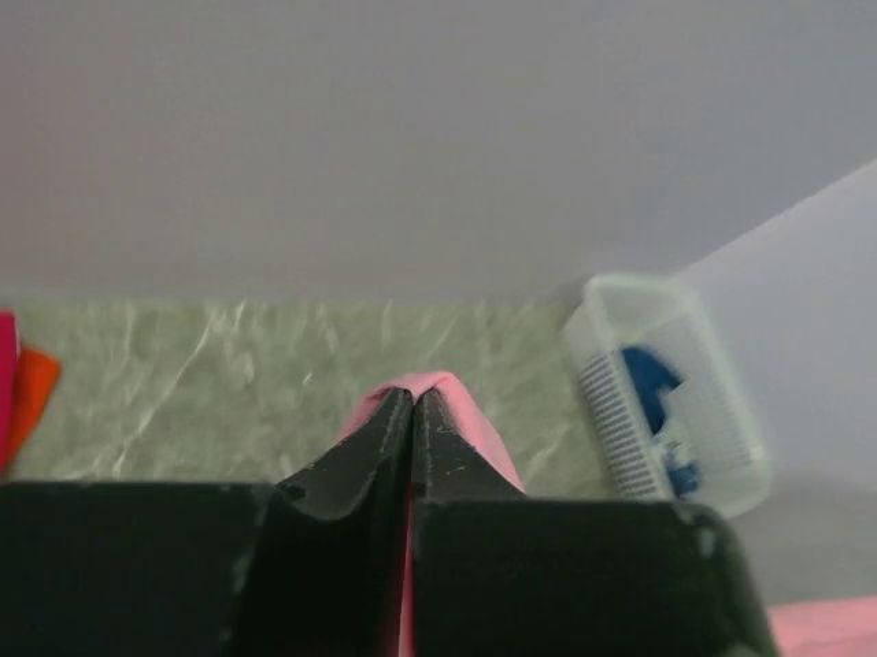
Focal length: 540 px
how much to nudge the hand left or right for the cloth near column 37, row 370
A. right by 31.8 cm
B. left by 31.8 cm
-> B
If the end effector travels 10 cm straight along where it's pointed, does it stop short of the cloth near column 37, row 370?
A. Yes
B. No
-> A
